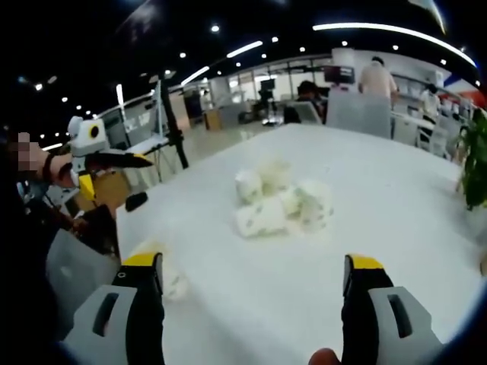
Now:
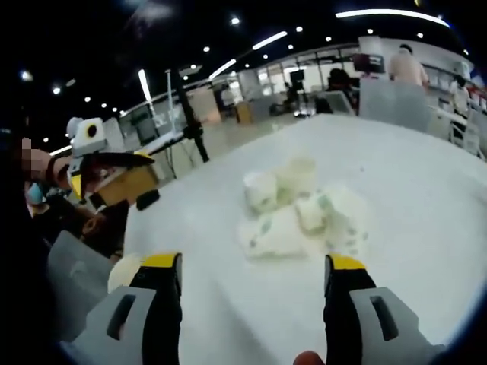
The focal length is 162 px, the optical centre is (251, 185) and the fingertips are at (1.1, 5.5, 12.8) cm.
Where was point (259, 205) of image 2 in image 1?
[249, 196]
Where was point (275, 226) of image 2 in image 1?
[265, 209]
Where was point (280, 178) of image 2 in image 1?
[263, 175]
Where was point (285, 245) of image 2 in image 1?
[274, 222]
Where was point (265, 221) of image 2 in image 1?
[258, 206]
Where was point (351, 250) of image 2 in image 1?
[322, 224]
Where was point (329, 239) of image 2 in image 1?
[304, 218]
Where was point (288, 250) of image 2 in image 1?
[276, 228]
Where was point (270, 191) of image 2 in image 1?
[257, 185]
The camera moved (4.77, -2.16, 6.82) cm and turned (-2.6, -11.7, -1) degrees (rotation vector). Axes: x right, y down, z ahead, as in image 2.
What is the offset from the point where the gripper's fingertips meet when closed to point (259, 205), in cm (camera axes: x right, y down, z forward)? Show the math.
In image 1: (249, 196)
Lens distortion: small
Corrected for the turn = (249, 196) rotated by (2.6, 11.7, 1) degrees = (282, 189)
Disparity in x = 282 - 259 = 23 px
Pixels from centre = 282 - 251 = 31 px
Depth = (focal length * move right - pixels from centre * move ahead) / disparity = (162 * 4.77 - 31 * 6.82) / 23 = (772.74 - 211.42) / 23 = 561.32 / 23 = 24.4 cm
Right of the camera = (x - centre x) * depth / focal length = (259 - 251) * 24.4 / 162 = 1.2 cm
Down from the camera = (y - centre y) * depth / focal length = (205 - 185) * 24.4 / 162 = 3.0 cm
Offset = (right, down, depth) - fingertips = (1.2, 3.0, 24.4) - (1.1, 5.5, 12.8) = (0.1, -2.5, 11.6) cm
Would closing now pinch that exact spot? no
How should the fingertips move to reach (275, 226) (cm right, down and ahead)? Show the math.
In image 1: (265, 209)
Lens distortion: small
Corrected for the turn = (265, 209) rotated by (2.6, 11.7, 1) degrees = (299, 203)
Disparity in x = 299 - 275 = 24 px
Pixels from centre = 299 - 251 = 48 px
Depth = (focal length * move right - pixels from centre * move ahead) / disparity = (162 * 4.77 - 48 * 6.82) / 24 = (772.74 - 327.36) / 24 = 445.38 / 24 = 18.6 cm
Right of the camera ≈ 2.8 cm
Down from the camera ≈ 4.9 cm
Offset = (right, down, depth) - fingertips = (2.8, 4.9, 18.6) - (1.1, 5.5, 12.8) = (1.7, -0.6, 5.8) cm
Would closing now pinch that exact spot? no
